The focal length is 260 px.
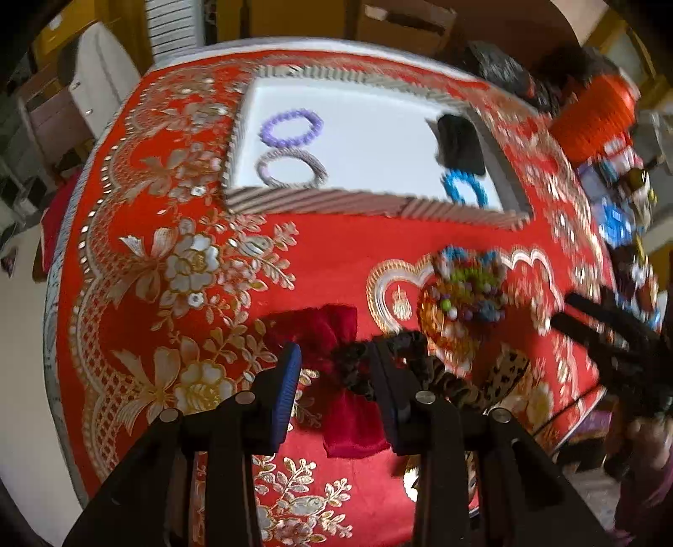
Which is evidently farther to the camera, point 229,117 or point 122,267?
point 229,117

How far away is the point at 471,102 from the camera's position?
0.385 meters

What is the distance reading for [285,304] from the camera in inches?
7.35

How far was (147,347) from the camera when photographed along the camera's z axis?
15.3 cm

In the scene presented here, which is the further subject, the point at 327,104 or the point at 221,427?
the point at 327,104

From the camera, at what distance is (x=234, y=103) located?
0.828 ft

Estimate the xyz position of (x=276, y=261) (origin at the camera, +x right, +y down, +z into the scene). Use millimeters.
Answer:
(-47, -17, 196)

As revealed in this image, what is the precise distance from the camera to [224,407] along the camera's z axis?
0.071 metres

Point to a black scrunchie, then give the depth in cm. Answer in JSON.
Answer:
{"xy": [357, 366], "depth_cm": 15.4}

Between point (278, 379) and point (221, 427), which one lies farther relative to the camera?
point (278, 379)

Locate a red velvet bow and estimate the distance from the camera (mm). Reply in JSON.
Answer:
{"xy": [336, 332], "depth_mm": 173}

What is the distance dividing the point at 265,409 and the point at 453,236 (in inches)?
9.21

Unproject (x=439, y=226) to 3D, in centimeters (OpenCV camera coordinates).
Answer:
(10.2, -5.6, 24.0)

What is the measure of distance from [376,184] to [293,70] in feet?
0.682

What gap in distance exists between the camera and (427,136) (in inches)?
11.35

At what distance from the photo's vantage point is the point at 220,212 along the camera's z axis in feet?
0.658

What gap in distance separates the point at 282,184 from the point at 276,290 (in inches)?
3.80

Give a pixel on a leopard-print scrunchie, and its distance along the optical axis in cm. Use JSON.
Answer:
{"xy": [496, 374], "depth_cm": 18.1}

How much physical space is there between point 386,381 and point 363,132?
27.3cm

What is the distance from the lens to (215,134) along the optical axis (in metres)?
0.230
